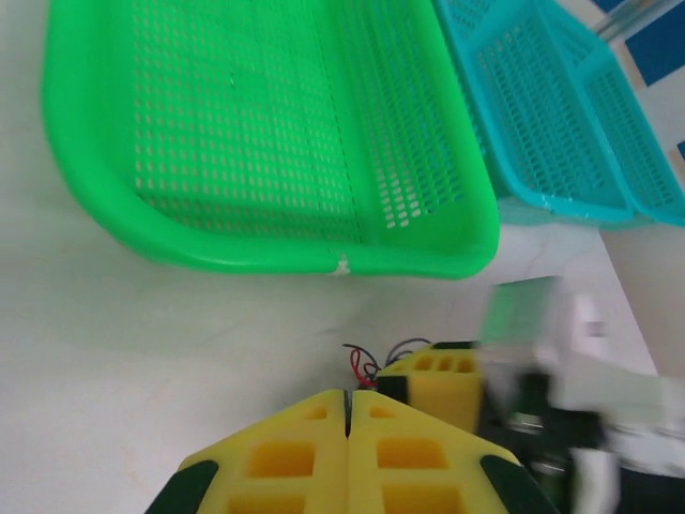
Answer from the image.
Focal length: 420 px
The picture puts the point at (34, 58) at a depth of 24 centimetres.
The point at (154, 70) lies at a distance from the point at (565, 33) of about 65 centimetres.
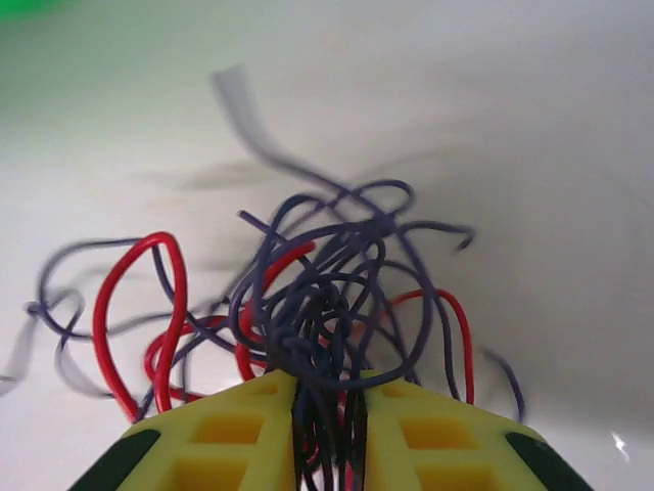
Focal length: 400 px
The picture puts the point at (430, 337) at a depth of 11 centimetres.
The point at (430, 337) lies at a distance from the point at (285, 123) of about 8 centimetres.
